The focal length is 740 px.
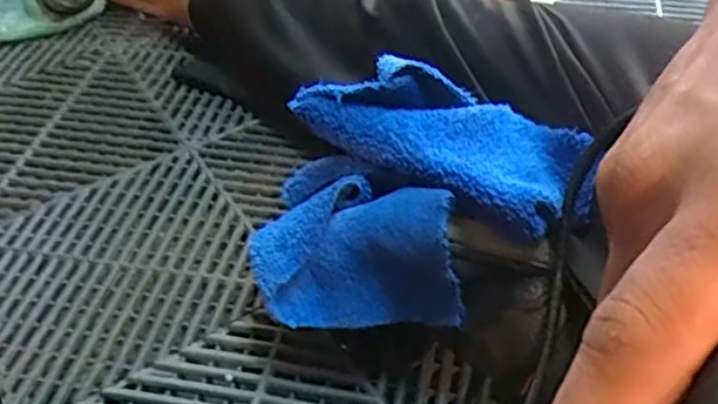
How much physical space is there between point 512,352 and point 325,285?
11.8cm

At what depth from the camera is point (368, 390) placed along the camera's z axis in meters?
0.473

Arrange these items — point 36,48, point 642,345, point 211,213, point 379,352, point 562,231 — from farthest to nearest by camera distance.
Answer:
1. point 36,48
2. point 211,213
3. point 379,352
4. point 562,231
5. point 642,345

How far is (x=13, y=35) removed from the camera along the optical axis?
77.7 cm

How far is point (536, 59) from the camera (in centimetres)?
47.9

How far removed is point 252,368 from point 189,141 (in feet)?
0.819

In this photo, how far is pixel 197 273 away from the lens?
549 mm

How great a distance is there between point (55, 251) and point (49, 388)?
122mm

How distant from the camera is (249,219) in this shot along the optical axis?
58.8cm

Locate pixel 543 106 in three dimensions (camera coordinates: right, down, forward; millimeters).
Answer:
(114, -59, 454)

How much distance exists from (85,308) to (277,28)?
0.285 metres

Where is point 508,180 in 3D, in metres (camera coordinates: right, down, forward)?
(0.085, -0.012, 0.417)

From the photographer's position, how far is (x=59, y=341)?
0.512m

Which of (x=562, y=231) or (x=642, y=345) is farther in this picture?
(x=562, y=231)

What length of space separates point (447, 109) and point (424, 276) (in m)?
0.105

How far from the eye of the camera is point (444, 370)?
485 millimetres

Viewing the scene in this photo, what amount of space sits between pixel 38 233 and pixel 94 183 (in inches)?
2.51

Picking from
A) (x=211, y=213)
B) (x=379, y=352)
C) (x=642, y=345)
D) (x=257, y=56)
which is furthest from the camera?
(x=257, y=56)

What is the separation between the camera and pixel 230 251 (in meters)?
0.565

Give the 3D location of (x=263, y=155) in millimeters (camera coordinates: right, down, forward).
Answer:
(-84, -41, 645)

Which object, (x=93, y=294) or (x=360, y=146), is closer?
(x=360, y=146)

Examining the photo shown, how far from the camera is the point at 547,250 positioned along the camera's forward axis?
0.434 metres

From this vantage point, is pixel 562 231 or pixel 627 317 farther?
pixel 562 231
